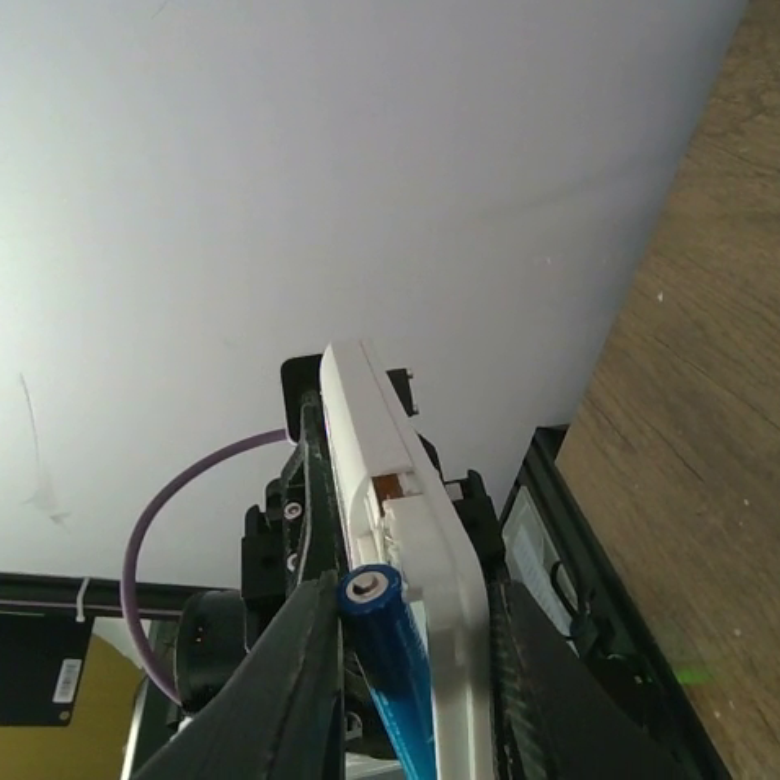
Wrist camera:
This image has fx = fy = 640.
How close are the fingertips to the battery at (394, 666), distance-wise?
10 mm.
